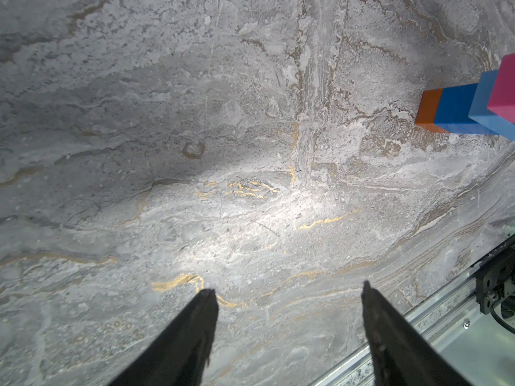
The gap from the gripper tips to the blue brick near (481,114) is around 0.172 meters.
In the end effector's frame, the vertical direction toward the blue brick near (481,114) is up.
